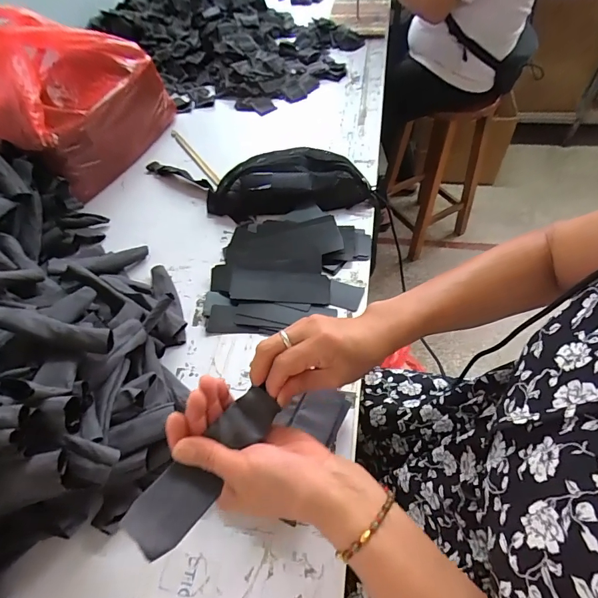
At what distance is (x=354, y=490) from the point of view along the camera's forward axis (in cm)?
29.6

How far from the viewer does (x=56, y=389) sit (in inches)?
15.45

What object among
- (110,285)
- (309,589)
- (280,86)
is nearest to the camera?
(309,589)

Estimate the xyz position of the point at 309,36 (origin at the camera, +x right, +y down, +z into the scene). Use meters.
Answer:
(0.032, -0.766, 1.133)

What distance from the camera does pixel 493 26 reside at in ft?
3.151

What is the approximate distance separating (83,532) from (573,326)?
52.1 centimetres

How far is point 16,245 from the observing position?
23.04 inches

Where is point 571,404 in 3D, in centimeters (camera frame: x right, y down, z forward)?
(17.0, 6.6, 24.2)

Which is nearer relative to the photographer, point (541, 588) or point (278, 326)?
point (541, 588)

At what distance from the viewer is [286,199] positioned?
27.94 inches

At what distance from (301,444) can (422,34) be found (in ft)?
3.672

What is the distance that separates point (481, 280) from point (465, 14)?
0.871 meters

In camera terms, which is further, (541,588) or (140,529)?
(140,529)

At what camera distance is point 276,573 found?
0.404 m

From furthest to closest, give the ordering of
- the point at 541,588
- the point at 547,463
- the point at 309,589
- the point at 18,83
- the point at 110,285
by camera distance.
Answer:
the point at 18,83
the point at 110,285
the point at 309,589
the point at 547,463
the point at 541,588

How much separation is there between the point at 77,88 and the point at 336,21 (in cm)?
79.4

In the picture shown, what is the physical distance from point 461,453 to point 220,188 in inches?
23.99

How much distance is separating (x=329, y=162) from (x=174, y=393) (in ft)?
1.551

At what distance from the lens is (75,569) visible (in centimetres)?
41.7

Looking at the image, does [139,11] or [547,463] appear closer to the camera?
[547,463]

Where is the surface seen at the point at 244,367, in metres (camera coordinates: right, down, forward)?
(-0.077, 0.096, 0.547)

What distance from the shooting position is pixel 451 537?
0.370 metres

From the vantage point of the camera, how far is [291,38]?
112.2 centimetres
